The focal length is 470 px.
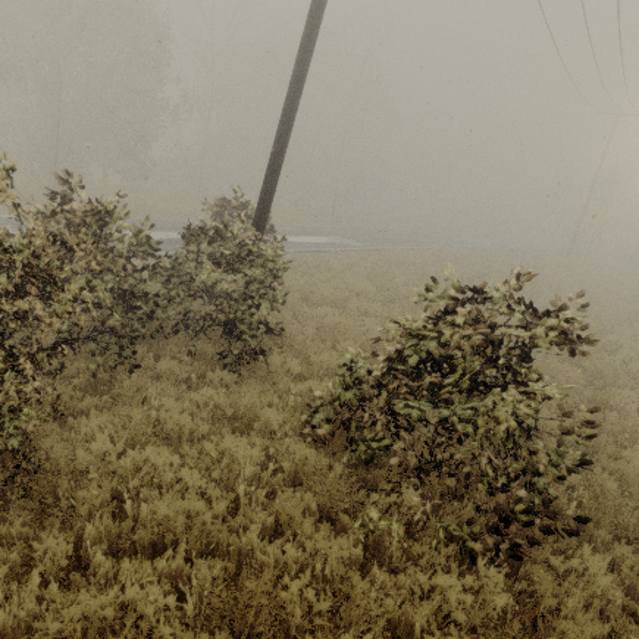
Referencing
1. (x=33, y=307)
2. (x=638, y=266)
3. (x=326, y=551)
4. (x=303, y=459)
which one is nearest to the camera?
(x=33, y=307)

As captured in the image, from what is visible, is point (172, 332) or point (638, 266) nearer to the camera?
point (172, 332)

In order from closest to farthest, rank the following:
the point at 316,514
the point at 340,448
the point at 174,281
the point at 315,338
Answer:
the point at 316,514
the point at 340,448
the point at 174,281
the point at 315,338

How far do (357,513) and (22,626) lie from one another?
123 inches

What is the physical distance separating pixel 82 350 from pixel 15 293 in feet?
11.7

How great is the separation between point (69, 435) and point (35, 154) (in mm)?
22789

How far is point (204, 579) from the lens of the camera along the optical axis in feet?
14.0

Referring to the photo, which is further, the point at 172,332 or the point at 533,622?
the point at 172,332

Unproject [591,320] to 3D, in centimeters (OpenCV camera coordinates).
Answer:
(943, 8, 1701)

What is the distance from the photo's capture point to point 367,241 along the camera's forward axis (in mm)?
29594

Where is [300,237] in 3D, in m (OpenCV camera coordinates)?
(-1.10, -4.43, 25.63)

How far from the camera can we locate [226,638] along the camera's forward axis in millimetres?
3698

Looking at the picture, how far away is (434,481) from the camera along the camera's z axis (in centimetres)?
546

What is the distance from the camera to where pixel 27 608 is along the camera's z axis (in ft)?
10.8

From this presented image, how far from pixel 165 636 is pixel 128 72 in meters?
33.0

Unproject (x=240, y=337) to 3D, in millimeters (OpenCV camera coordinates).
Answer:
(-1326, 299, 7694)

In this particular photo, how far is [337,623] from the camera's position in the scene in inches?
162

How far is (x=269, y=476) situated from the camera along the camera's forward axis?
551cm

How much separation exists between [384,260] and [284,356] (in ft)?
47.4

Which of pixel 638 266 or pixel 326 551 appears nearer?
pixel 326 551

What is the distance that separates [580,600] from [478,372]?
2.28 meters

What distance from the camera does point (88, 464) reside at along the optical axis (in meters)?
4.80
